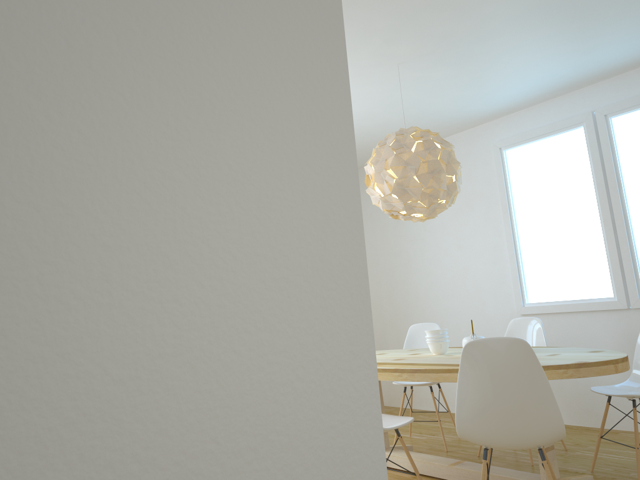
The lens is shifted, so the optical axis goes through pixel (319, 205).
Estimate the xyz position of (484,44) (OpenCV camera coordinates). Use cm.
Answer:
(109, -106, 365)

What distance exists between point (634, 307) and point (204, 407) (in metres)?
4.56

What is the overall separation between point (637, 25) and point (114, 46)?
4.04 metres

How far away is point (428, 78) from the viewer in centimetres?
413

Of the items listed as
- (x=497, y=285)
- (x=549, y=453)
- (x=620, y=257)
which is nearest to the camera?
(x=549, y=453)

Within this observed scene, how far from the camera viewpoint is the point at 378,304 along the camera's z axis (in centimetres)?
623

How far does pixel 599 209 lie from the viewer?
439 cm

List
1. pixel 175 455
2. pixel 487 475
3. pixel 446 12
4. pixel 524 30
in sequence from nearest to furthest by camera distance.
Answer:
pixel 175 455
pixel 487 475
pixel 446 12
pixel 524 30

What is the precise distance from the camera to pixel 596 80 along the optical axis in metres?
4.45

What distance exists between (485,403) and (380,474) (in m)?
2.07

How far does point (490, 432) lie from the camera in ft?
7.46

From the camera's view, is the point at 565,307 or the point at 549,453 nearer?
the point at 549,453

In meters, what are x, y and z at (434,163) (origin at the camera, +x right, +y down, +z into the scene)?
(0.70, -0.26, 3.39)

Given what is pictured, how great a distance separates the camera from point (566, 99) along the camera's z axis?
184 inches

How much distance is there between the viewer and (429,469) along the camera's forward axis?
342cm

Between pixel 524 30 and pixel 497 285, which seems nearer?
pixel 524 30

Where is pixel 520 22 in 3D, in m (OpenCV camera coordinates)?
(1.23, -1.12, 3.40)

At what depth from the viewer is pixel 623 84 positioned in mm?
4335

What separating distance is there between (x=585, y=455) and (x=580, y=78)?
2763 millimetres

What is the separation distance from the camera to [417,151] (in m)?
3.42

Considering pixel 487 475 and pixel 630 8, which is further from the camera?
pixel 630 8

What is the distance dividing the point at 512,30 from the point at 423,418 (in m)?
3.58

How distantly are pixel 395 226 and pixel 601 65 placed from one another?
2669 mm
